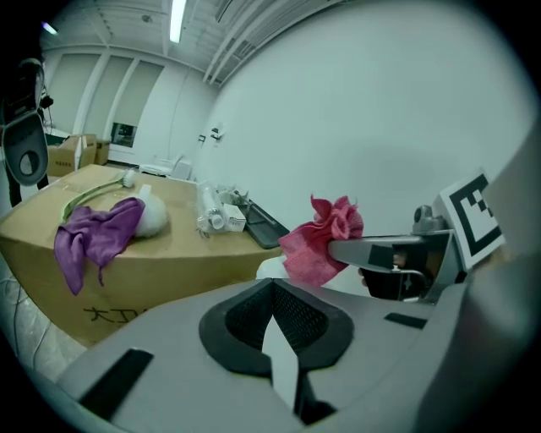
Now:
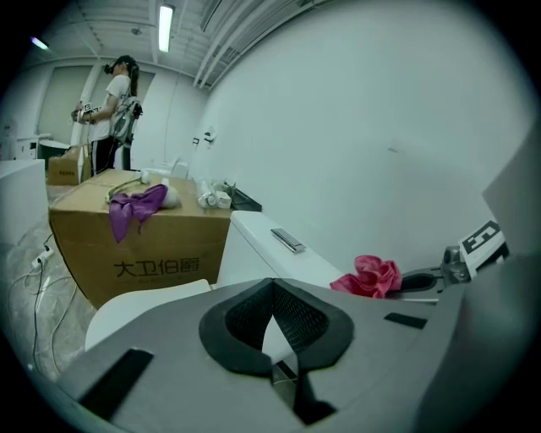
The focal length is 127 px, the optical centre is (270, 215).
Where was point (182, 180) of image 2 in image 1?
[180, 183]
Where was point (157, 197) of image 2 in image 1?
[127, 221]
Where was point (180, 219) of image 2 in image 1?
[163, 263]
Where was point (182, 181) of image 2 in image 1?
[180, 184]
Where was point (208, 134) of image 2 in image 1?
[216, 130]
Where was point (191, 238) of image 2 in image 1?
[185, 285]
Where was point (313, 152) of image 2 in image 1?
[380, 166]
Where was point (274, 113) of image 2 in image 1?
[308, 105]
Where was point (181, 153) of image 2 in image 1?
[185, 150]
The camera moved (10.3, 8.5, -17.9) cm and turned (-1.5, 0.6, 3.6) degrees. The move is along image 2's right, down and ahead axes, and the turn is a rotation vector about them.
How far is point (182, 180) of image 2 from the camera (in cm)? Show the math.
Same point in image 1: (180, 183)
Lens distortion: too large to triangulate
Estimated depth ~ 74.0 cm
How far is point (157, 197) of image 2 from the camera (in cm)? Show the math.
Same point in image 1: (127, 221)
Lens distortion: too large to triangulate
Estimated depth ~ 33.8 cm
